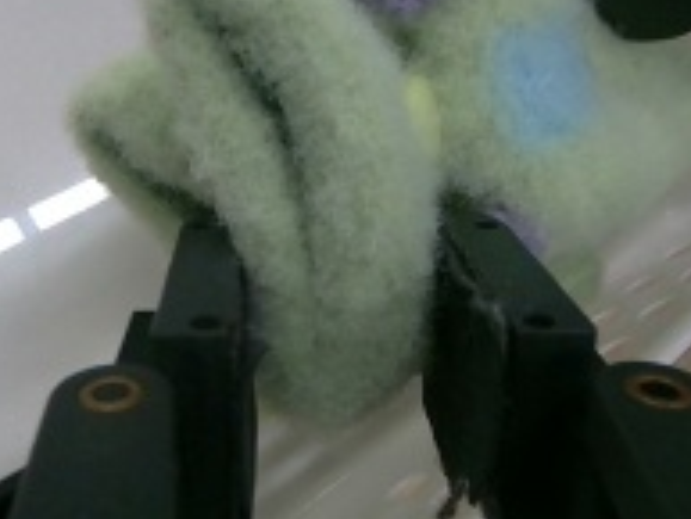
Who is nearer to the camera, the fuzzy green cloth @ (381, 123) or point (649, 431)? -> point (649, 431)
